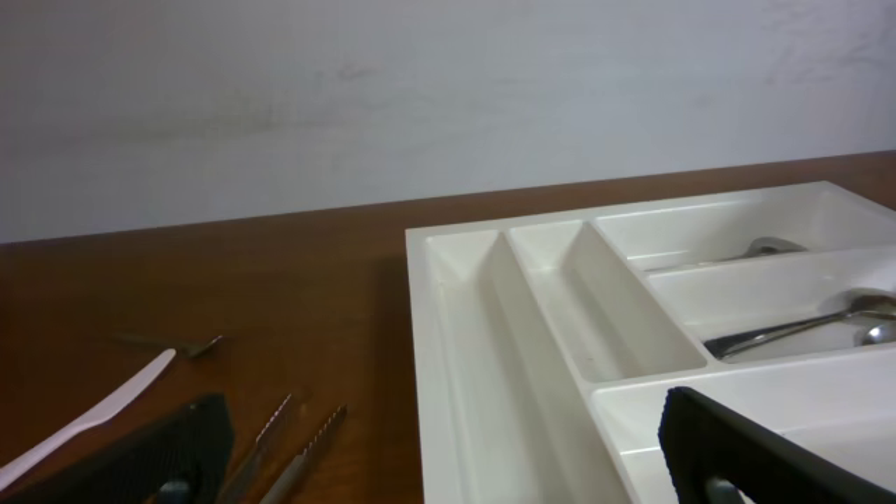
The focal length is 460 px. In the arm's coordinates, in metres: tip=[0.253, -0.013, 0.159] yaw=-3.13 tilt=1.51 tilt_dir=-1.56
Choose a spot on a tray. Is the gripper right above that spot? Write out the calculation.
Tray: pixel (567, 307)
Going straight down, the gripper lands: below the picture
Gap right in the picture ≈ 0.093 m
Gap up in the picture ≈ 0.256 m
Picture right, in the arm's axes = (cos(yaw), sin(yaw)) = (cos(-3.13), sin(-3.13)) = (-1.000, -0.012)
Picture up, in the arm's axes = (-sin(yaw), cos(yaw)) = (0.012, -1.000)
Move = gap right * picture right + gap up * picture up = 0.093 * (-1.000, -0.012) + 0.256 * (0.012, -1.000) = (-0.090, -0.257) m
New position = tip + move = (0.253, -0.013) + (-0.090, -0.257) = (0.163, -0.270) m
Distance to move = sqrt((-0.090)^2 + (-0.257)^2) = 0.272 m
Lined up (within 0.02 m)? 0.272 >= 0.02, so no
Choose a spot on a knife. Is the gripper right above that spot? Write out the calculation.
Knife: pixel (300, 466)
Going straight down, the gripper lands: below the picture
Gap right in the picture ≈ -0.102 m
Gap up in the picture ≈ 0.111 m
Picture right, in the arm's axes = (cos(yaw), sin(yaw)) = (cos(-3.13), sin(-3.13)) = (-1.000, -0.012)
Picture up, in the arm's axes = (-sin(yaw), cos(yaw)) = (0.012, -1.000)
Move = gap right * picture right + gap up * picture up = -0.102 * (-1.000, -0.012) + 0.111 * (0.012, -1.000) = (0.103, -0.110) m
New position = tip + move = (0.253, -0.013) + (0.103, -0.110) = (0.356, -0.123) m
Distance to move = sqrt(0.103^2 + (-0.110)^2) = 0.151 m
Lined up (within 0.02 m)? 0.151 >= 0.02, so no
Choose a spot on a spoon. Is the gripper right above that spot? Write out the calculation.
Spoon: pixel (870, 301)
Going straight down, the gripper lands: below the picture
Gap right in the picture ≈ 0.330 m
Gap up in the picture ≈ 0.230 m
Picture right, in the arm's axes = (cos(yaw), sin(yaw)) = (cos(-3.13), sin(-3.13)) = (-1.000, -0.012)
Picture up, in the arm's axes = (-sin(yaw), cos(yaw)) = (0.012, -1.000)
Move = gap right * picture right + gap up * picture up = 0.330 * (-1.000, -0.012) + 0.230 * (0.012, -1.000) = (-0.327, -0.234) m
New position = tip + move = (0.253, -0.013) + (-0.327, -0.234) = (-0.074, -0.247) m
Distance to move = sqrt((-0.327)^2 + (-0.234)^2) = 0.402 m
Lined up (within 0.02 m)? 0.402 >= 0.02, so no
